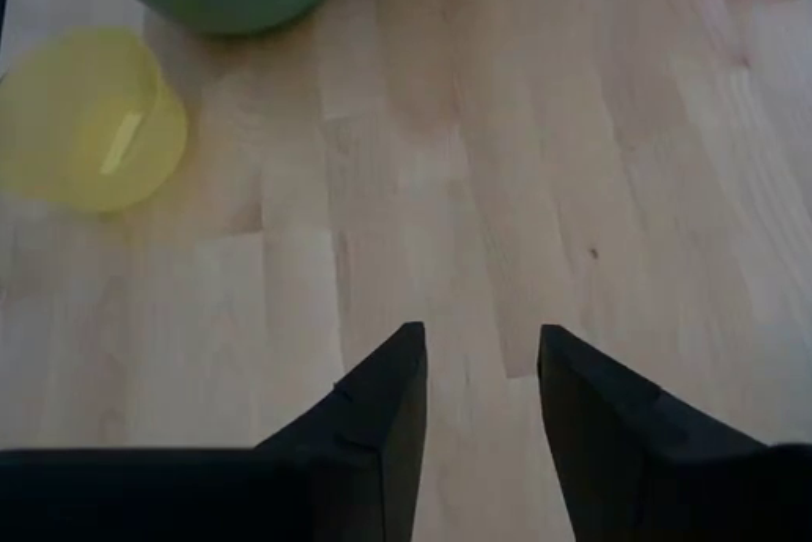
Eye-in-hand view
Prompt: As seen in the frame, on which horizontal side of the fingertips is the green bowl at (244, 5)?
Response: left

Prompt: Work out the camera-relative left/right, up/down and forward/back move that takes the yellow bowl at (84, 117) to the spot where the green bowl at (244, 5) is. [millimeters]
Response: right: 124 mm, up: 53 mm and back: 43 mm

